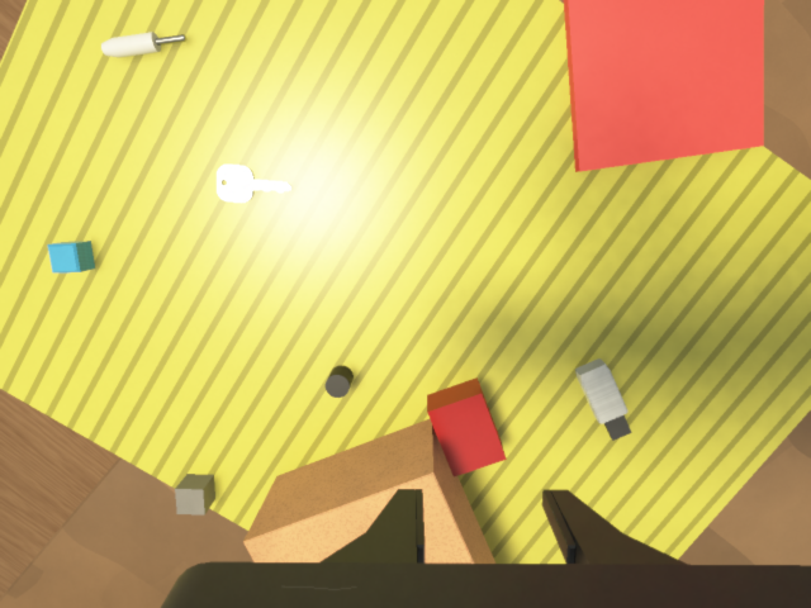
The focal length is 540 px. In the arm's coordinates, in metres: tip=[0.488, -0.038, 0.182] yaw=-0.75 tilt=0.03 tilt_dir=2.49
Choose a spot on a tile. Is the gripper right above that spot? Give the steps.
Tile: pixel (663, 79)
Spot straight below the gripper: (449, 319)
Gap right in the image ~ 0.119 m
Gap up in the image ~ 0.146 m
Image right, in the arm's axes = (cos(yaw), sin(yaw)) = (cos(-0.75), sin(-0.75)) = (0.732, -0.682)
Image up, in the arm's axes = (-sin(yaw), cos(yaw)) = (0.682, 0.732)
Move = gap right * image right + gap up * image up = 0.119 * (0.732, -0.682) + 0.146 * (0.682, 0.732) = (0.187, 0.026) m
Goal = tip + move = (0.488, -0.038) + (0.187, 0.026) = (0.675, -0.012) m
Distance to move = sqrt(0.187**2 + 0.026**2) = 0.189 m
Lined up (within 0.02 m)? 0.189 >= 0.02, so no
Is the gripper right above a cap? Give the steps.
Cap: pixel (338, 381)
Spot straight below the gripper: (449, 319)
Gap right in the image ~ -0.071 m
Gap up in the image ~ -0.037 m
Image right, in the arm's axes = (cos(yaw), sin(yaw)) = (cos(-0.75), sin(-0.75)) = (0.732, -0.682)
Image up, in the arm's axes = (-sin(yaw), cos(yaw)) = (0.682, 0.732)
Move = gap right * image right + gap up * image up = -0.071 * (0.732, -0.682) + (-0.037) * (0.682, 0.732) = (-0.077, 0.021) m
Goal = tip + move = (0.488, -0.038) + (-0.077, 0.021) = (0.411, -0.017) m
Distance to move = sqrt((-0.077)**2 + 0.021**2) = 0.080 m
Lined up (within 0.02 m)? 0.080 >= 0.02, so no
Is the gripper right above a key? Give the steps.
Key: pixel (243, 184)
Spot straight below the gripper: (449, 319)
Gap right in the image ~ -0.130 m
Gap up in the image ~ 0.087 m
Image right, in the arm's axes = (cos(yaw), sin(yaw)) = (cos(-0.75), sin(-0.75)) = (0.732, -0.682)
Image up, in the arm's axes = (-sin(yaw), cos(yaw)) = (0.682, 0.732)
Move = gap right * image right + gap up * image up = -0.130 * (0.732, -0.682) + 0.087 * (0.682, 0.732) = (-0.036, 0.152) m
Goal = tip + move = (0.488, -0.038) + (-0.036, 0.152) = (0.452, 0.114) m
Distance to move = sqrt((-0.036)**2 + 0.152**2) = 0.156 m
Lined up (within 0.02 m)? 0.156 >= 0.02, so no
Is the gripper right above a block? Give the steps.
Block: pixel (465, 427)
Spot straight below the gripper: (449, 319)
Gap right in the image ~ 0.011 m
Gap up in the image ~ -0.063 m
Image right, in the arm's axes = (cos(yaw), sin(yaw)) = (cos(-0.75), sin(-0.75)) = (0.732, -0.682)
Image up, in the arm's axes = (-sin(yaw), cos(yaw)) = (0.682, 0.732)
Move = gap right * image right + gap up * image up = 0.011 * (0.732, -0.682) + (-0.063) * (0.682, 0.732) = (-0.035, -0.054) m
Goal = tip + move = (0.488, -0.038) + (-0.035, -0.054) = (0.453, -0.092) m
Distance to move = sqrt((-0.035)**2 + (-0.054)**2) = 0.064 m
Lined up (within 0.02 m)? 0.064 >= 0.02, so no
